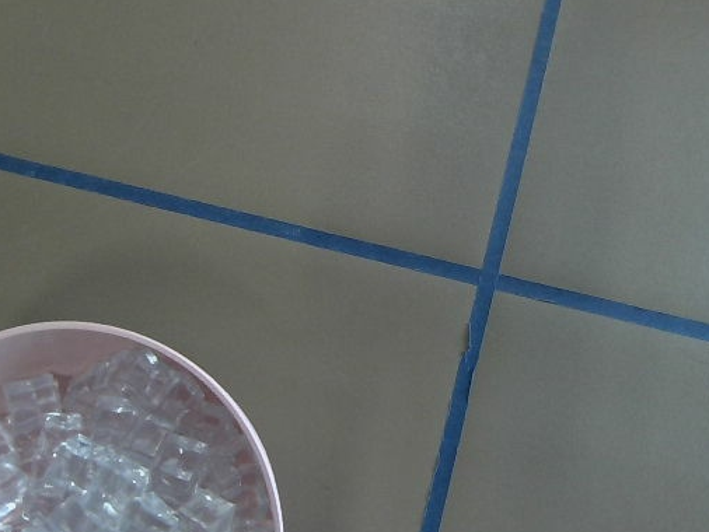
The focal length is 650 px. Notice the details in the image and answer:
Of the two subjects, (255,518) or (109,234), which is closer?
(255,518)

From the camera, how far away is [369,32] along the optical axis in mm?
410

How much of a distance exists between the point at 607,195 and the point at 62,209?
0.335 meters

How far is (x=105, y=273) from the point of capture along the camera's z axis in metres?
0.400

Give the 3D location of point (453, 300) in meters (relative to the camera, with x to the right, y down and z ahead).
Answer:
(0.059, 0.020, 0.384)

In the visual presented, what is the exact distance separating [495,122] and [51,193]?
0.919 ft

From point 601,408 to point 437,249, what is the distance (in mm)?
131

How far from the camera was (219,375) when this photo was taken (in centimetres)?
38.7

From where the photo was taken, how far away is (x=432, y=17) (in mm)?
408

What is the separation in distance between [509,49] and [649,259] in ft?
0.508

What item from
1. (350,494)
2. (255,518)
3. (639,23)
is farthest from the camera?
(639,23)

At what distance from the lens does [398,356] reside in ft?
1.253

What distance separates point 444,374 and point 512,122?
159 mm

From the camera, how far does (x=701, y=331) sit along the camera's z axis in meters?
0.373

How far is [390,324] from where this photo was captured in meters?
0.385

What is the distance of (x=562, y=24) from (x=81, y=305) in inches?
13.57

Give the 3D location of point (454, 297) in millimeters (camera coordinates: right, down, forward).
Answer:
(60, 19, 385)

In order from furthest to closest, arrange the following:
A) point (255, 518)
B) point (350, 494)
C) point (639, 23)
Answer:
1. point (639, 23)
2. point (350, 494)
3. point (255, 518)

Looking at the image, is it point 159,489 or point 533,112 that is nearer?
point 159,489

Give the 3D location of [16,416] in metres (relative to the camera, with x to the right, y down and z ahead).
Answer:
(-0.177, 0.079, 0.344)

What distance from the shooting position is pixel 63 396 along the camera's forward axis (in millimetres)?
350

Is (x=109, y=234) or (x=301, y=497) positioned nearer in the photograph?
(x=301, y=497)

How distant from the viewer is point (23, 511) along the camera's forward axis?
0.330m
